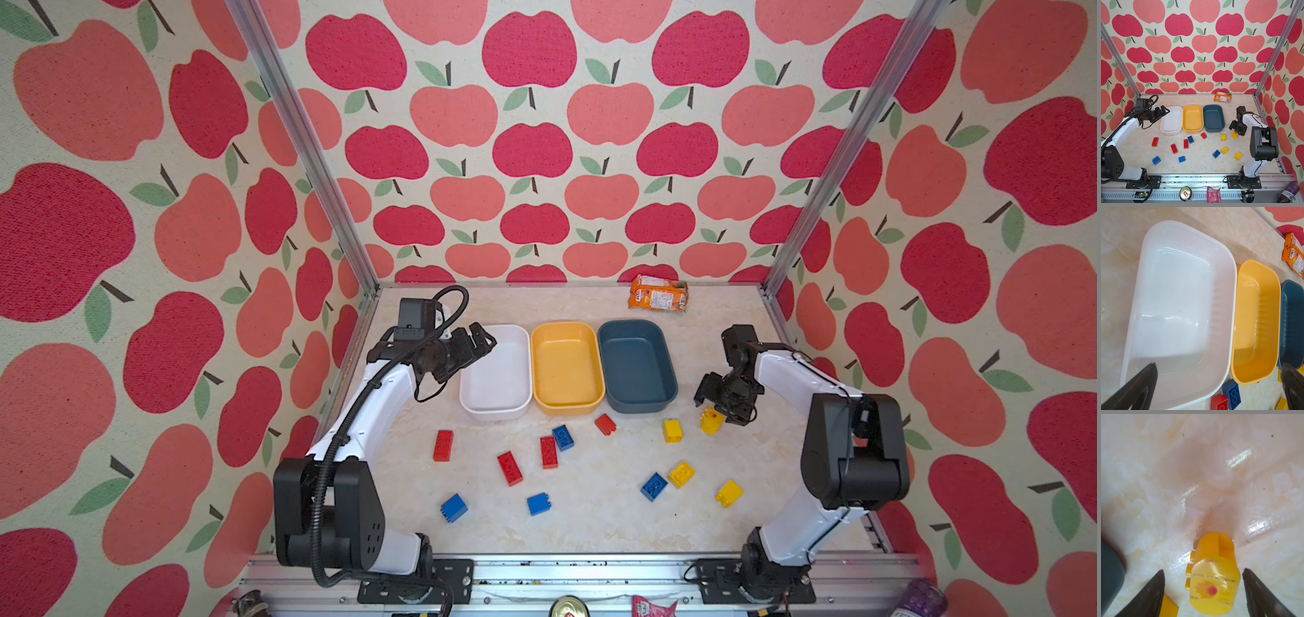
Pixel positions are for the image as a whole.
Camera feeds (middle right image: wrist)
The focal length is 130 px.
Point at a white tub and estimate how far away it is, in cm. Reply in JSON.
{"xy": [1176, 292], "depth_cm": 24.5}
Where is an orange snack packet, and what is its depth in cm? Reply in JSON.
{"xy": [1295, 257], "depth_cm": 49.7}
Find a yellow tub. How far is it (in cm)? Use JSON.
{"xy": [1257, 322], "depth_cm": 38.0}
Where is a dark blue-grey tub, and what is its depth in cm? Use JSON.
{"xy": [1293, 322], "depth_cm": 46.2}
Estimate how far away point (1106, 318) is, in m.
0.187
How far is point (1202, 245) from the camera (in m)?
0.233
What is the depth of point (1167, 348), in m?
0.231
